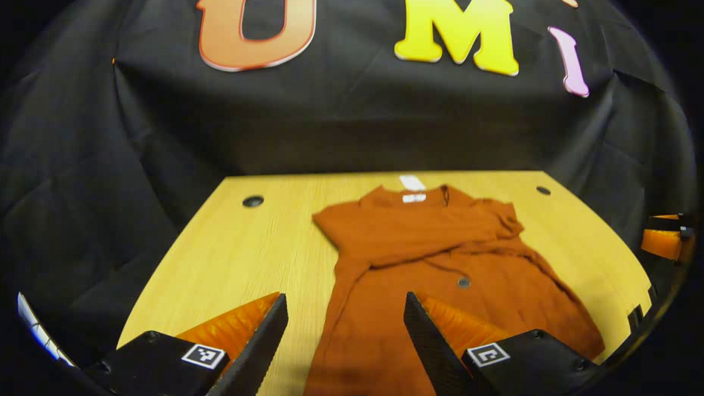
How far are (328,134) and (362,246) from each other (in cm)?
32.9

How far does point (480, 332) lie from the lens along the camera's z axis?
0.083 meters

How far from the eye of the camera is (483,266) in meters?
0.305

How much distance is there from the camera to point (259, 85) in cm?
45.4

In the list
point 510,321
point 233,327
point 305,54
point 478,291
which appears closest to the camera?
point 233,327

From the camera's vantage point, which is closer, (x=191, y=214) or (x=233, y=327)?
(x=233, y=327)

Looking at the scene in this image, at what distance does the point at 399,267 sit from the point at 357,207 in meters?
0.175

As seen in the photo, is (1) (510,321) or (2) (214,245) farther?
(2) (214,245)

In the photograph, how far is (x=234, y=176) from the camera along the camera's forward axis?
63.5 cm

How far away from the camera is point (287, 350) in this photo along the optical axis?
20.8 centimetres

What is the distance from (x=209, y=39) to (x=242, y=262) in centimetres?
55.6

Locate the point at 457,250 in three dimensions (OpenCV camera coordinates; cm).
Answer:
(16.1, 9.1, 33.6)

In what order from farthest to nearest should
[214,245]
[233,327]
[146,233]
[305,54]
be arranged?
1. [146,233]
2. [305,54]
3. [214,245]
4. [233,327]

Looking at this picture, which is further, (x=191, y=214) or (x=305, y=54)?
(x=191, y=214)

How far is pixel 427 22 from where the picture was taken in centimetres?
38.3

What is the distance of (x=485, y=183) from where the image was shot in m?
0.590

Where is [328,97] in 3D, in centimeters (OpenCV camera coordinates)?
(-5.0, -25.1, 48.7)

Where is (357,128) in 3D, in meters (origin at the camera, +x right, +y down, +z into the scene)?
(0.013, -0.185, 0.541)

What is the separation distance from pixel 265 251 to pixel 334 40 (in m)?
0.490

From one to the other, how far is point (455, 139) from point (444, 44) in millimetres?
280

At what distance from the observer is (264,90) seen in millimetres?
463

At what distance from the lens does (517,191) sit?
0.547 meters

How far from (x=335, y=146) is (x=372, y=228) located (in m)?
0.285
